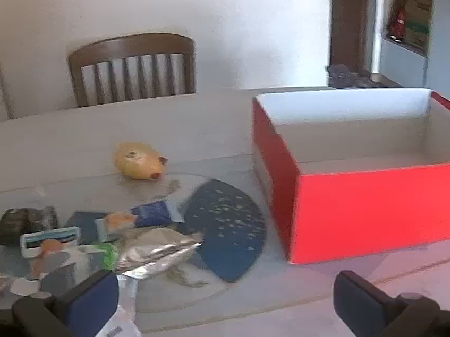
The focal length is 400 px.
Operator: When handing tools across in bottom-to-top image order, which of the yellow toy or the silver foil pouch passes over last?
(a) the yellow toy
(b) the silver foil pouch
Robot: a
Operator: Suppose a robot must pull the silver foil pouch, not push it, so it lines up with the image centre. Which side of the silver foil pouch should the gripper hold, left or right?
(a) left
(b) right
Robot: b
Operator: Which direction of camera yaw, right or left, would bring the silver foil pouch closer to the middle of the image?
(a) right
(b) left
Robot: b
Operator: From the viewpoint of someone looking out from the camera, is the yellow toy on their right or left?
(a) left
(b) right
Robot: a
